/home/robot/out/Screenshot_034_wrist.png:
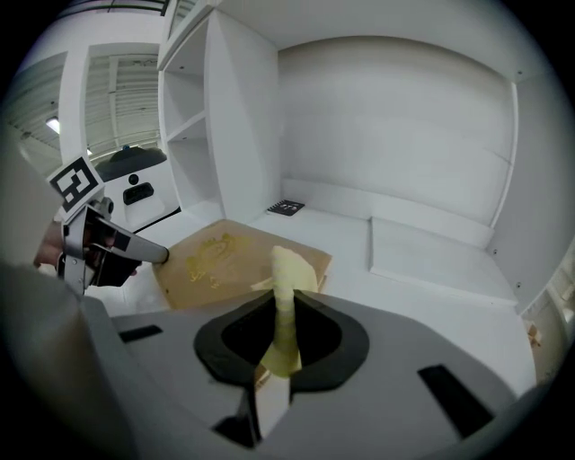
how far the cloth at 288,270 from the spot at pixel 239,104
320 millimeters.
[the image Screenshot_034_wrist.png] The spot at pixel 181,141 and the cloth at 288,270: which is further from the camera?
The spot at pixel 181,141.
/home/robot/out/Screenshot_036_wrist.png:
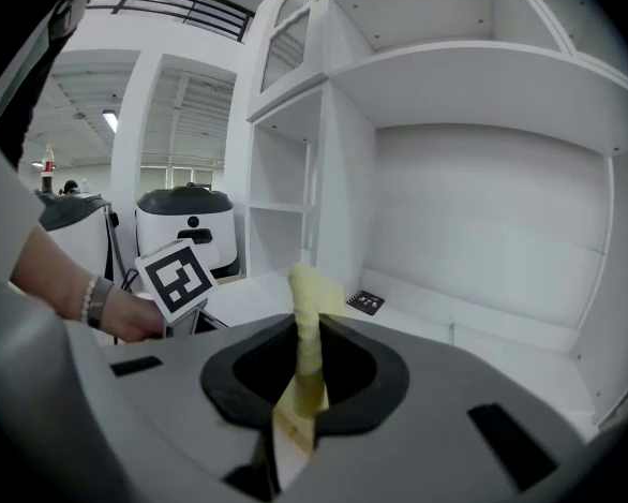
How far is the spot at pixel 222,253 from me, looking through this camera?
778 millimeters.
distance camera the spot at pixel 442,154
300 millimeters.
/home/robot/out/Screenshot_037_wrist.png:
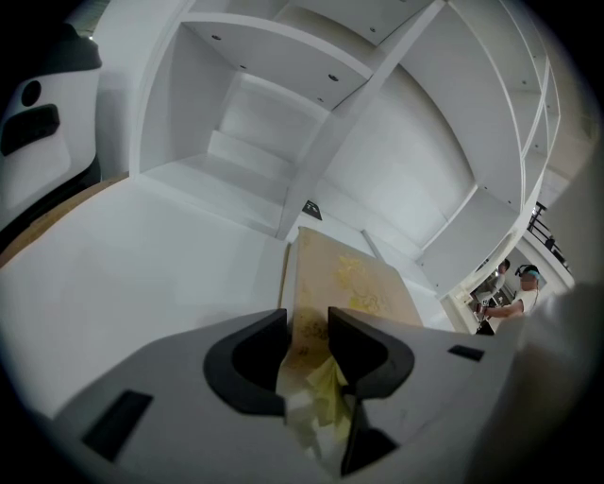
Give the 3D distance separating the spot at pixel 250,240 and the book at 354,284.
146 millimeters.
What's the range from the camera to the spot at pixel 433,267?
524 millimeters.
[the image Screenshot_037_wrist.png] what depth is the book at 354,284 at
156 millimeters.
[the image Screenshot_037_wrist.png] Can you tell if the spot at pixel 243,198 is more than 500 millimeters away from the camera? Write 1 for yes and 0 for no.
0
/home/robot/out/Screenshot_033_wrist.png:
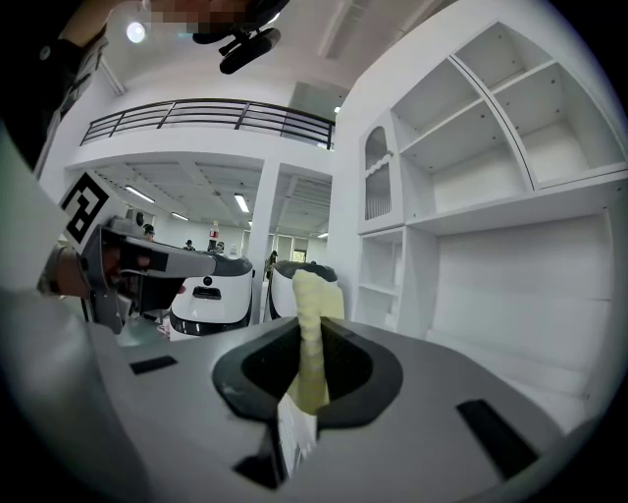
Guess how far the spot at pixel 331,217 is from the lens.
1903 millimeters.
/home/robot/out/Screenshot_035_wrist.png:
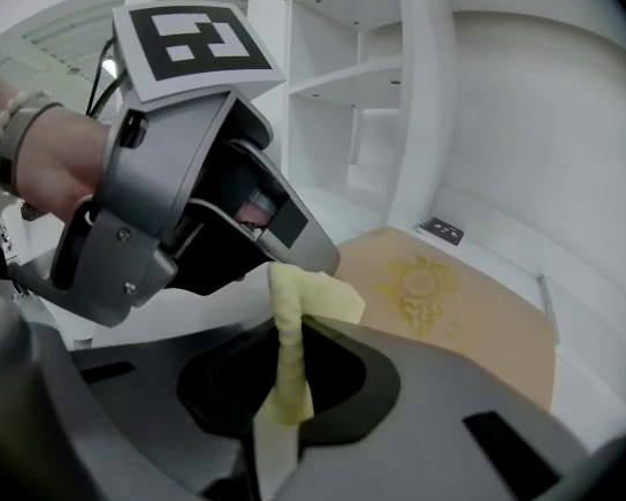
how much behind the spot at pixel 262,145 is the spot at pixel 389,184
133 millimeters.
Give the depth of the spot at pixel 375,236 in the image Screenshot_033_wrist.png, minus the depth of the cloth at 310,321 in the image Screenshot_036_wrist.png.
586 millimeters.
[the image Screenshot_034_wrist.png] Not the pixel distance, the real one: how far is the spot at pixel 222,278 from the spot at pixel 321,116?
433 millimeters.
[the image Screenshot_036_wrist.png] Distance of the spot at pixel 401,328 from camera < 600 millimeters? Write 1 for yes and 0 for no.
1
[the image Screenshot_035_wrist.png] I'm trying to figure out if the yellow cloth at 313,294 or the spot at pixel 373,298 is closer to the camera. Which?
The yellow cloth at 313,294.
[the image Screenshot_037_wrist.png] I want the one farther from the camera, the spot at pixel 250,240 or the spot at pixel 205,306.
The spot at pixel 250,240.
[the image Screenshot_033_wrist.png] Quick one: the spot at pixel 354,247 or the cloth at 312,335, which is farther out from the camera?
The spot at pixel 354,247.
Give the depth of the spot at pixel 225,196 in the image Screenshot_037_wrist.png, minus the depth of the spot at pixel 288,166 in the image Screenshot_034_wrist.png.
-209 millimeters.
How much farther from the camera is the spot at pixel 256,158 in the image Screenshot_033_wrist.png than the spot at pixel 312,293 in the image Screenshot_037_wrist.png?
1614 millimeters.
